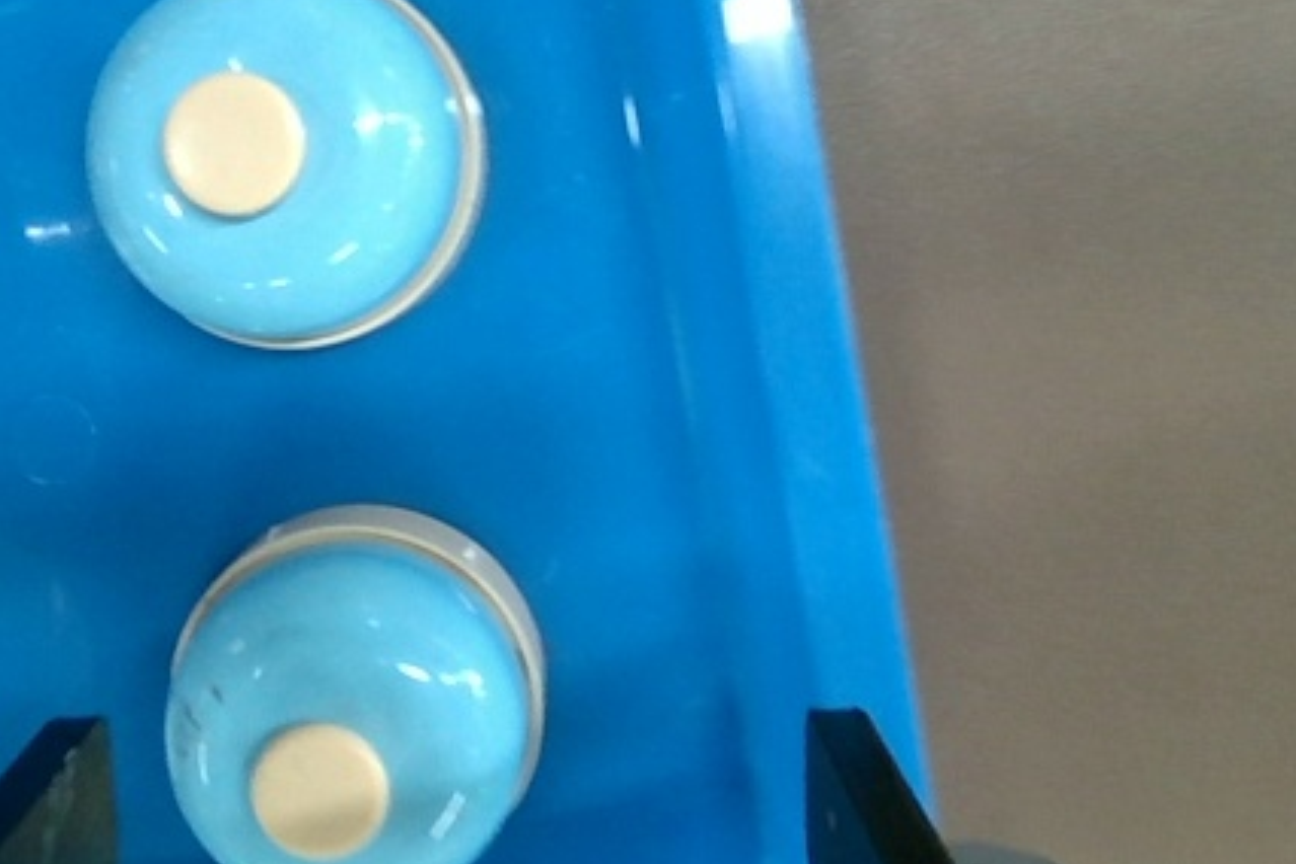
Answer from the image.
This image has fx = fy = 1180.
From where the picture was taken, the beige button seen at [235, 135] is about 16.7 cm away.
A gripper closing on the beige button seen at [235, 135] needs an opening of about 2.0 cm.
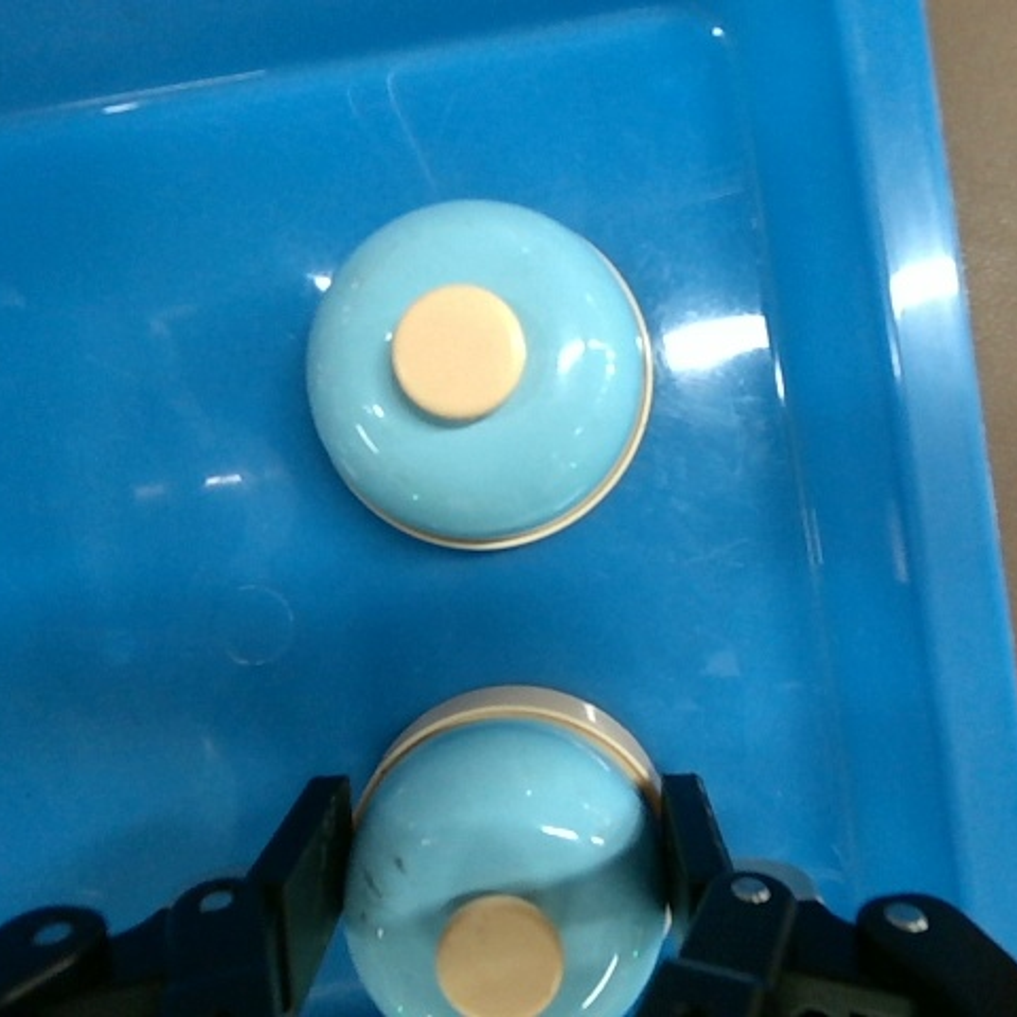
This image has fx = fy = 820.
From where the picture was taken, the beige button seen at [456, 340] is about 12.4 cm away.
